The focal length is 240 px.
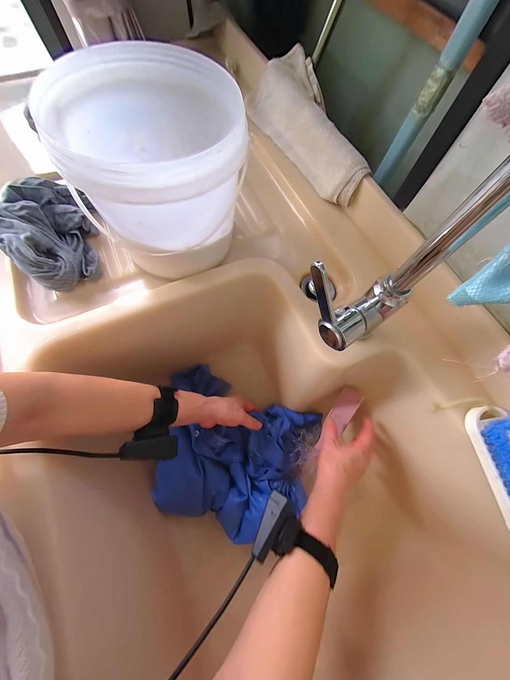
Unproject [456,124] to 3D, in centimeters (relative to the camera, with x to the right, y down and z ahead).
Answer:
(21.8, -23.2, 25.9)

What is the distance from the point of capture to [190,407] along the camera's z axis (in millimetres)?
365

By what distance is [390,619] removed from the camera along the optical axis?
1.170 ft

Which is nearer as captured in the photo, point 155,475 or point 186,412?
point 186,412

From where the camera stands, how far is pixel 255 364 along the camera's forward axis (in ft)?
1.857

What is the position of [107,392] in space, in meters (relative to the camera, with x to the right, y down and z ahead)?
(-0.173, 0.062, 0.282)

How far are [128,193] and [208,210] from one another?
0.078 metres

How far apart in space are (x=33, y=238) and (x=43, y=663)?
1.369 ft

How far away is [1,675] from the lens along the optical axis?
14.6 cm

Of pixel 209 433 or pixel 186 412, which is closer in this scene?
pixel 186 412

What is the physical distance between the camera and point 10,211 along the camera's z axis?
0.326m

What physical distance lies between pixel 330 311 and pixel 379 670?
47.3cm

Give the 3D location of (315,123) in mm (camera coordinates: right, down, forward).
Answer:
(104, -371, 412)

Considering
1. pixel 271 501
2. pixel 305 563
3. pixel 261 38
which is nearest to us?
pixel 305 563

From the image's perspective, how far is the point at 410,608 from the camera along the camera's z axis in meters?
0.356

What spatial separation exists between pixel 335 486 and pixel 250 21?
1051mm

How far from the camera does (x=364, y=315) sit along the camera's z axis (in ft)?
0.924

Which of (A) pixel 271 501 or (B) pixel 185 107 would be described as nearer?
(A) pixel 271 501

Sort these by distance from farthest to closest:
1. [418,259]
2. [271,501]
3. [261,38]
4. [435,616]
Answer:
[261,38]
[435,616]
[271,501]
[418,259]

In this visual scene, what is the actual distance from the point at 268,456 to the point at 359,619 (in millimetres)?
266

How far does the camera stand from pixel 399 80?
44.2cm

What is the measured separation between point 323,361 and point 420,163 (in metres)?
0.287

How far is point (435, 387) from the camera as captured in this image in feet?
1.097
